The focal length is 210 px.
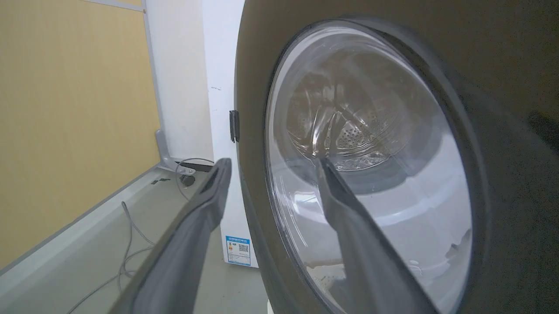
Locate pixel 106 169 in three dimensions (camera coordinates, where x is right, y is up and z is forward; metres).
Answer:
(-0.662, -0.070, 0.819)

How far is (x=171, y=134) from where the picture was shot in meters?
1.099

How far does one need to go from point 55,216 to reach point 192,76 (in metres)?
0.709

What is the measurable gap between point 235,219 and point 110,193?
0.634 meters

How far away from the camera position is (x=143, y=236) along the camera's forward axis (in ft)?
2.504

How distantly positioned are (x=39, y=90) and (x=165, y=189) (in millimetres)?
598

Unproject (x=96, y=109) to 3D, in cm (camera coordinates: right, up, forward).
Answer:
(-64.6, 15.2, 75.0)

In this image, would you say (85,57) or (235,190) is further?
(85,57)

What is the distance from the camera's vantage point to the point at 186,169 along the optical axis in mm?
1089

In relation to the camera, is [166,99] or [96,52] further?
[166,99]

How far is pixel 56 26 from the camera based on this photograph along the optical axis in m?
0.588

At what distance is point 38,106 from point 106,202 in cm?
42.3

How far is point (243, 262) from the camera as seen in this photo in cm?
62.3

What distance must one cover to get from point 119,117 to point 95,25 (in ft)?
1.074

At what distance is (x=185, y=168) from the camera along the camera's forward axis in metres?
1.103

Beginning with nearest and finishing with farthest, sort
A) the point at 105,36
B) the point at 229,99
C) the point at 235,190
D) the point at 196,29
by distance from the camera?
the point at 229,99 → the point at 235,190 → the point at 105,36 → the point at 196,29

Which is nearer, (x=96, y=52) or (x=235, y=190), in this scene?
(x=235, y=190)

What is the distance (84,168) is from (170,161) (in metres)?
0.389

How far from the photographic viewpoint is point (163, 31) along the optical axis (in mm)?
895

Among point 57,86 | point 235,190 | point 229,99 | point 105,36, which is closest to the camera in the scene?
point 229,99

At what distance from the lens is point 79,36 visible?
2.145ft

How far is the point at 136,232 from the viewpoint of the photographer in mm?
782

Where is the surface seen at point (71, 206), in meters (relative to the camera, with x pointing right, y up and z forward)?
(-0.703, -0.188, 0.707)
